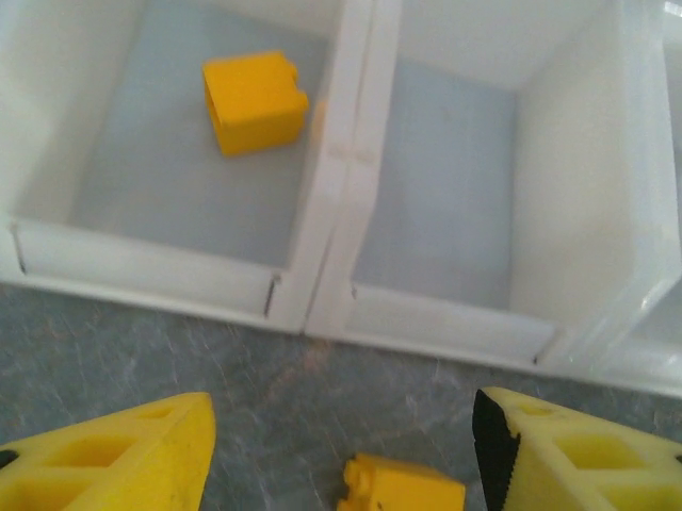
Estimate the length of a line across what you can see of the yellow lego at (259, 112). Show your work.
Physical size ~ 4.3 cm
Opposite edges: (246, 56), (267, 147)
Apparent size = sqrt((267 - 246)**2 + (147 - 56)**2) = 93 px
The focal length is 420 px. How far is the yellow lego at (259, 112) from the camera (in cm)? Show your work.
Depth = focal length * physical size / apparent size = 420 * 4.3 / 93 = 19.4 cm
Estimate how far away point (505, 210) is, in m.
0.24
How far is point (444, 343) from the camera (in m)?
0.18
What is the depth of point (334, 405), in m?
0.20
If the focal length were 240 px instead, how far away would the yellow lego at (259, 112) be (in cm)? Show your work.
Depth = focal length * physical size / apparent size = 240 * 4.3 / 93 = 11.1 cm
